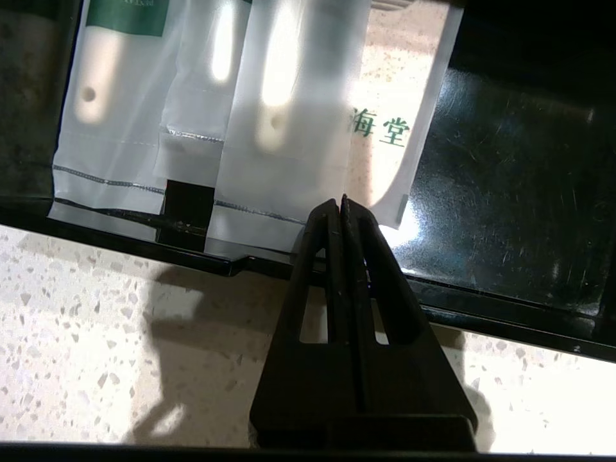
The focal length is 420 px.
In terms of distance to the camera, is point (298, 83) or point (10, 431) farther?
point (10, 431)

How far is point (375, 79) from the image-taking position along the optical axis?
5.48 inches

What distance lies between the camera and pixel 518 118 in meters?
0.14

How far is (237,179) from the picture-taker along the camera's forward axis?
141 millimetres

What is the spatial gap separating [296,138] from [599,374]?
0.14m

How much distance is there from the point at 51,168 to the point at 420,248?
5.41 inches

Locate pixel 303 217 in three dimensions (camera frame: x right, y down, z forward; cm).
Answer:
(-0.2, -0.4, 13.9)

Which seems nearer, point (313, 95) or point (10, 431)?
point (313, 95)

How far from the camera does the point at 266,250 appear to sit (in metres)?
0.14

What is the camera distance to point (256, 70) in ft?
0.44

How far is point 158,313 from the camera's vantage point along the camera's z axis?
0.16 m

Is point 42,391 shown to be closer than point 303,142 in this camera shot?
No

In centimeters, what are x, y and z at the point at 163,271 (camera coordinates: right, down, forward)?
(-5.6, 1.6, 16.1)

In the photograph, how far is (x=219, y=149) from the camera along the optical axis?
0.475ft

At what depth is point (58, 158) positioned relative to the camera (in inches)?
6.00

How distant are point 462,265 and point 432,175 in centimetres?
3.4

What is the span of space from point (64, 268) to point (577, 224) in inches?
7.56

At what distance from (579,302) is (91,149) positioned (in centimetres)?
18.4

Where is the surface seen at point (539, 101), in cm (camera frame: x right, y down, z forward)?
(8.0, -4.5, 14.4)

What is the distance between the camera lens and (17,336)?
0.16m

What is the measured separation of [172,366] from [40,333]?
0.179 ft
